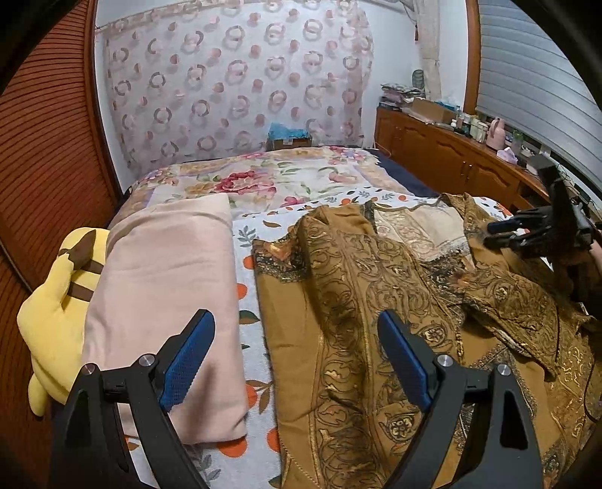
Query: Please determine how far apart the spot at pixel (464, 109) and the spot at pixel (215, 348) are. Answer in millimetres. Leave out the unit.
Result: 2156
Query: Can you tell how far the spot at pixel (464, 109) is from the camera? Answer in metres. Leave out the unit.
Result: 1.219
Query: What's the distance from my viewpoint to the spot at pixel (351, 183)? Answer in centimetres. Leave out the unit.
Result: 95.4
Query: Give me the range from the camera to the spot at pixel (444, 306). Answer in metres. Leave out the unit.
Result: 0.168
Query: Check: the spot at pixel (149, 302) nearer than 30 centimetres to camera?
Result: yes
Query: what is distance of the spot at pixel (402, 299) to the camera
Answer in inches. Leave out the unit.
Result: 6.3
